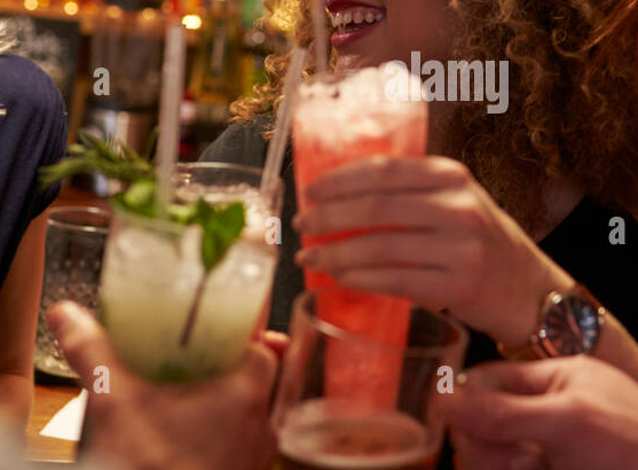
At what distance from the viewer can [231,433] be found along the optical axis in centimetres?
98

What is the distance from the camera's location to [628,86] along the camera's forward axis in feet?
5.73

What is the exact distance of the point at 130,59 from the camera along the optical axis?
3.85 meters

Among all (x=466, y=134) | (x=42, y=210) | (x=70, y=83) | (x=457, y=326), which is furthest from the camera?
(x=70, y=83)

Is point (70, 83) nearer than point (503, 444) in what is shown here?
No

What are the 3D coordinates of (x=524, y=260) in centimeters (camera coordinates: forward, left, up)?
(109, -19, -2)

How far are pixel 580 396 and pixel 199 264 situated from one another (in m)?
0.32

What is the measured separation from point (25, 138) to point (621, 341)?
128 centimetres

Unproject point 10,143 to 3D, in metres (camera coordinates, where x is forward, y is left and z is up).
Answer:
(2.08, 0.51, 0.15)

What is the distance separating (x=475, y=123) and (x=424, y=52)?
5.1 inches

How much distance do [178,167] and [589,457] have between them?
539 millimetres

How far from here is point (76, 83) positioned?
12.7 feet

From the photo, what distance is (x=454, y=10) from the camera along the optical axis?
1720 mm

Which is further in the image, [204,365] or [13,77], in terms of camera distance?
[13,77]

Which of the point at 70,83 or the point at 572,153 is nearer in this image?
the point at 572,153

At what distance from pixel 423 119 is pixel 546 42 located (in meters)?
0.70

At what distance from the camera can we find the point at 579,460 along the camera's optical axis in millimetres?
982

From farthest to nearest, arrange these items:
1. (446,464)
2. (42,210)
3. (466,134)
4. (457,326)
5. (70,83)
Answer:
(70,83)
(42,210)
(466,134)
(446,464)
(457,326)

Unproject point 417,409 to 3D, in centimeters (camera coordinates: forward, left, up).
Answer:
(92, -8, -13)

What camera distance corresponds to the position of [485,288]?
3.51 ft

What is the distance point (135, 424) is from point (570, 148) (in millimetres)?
945

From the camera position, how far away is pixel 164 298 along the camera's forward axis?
3.17 feet

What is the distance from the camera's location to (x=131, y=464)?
3.11 ft
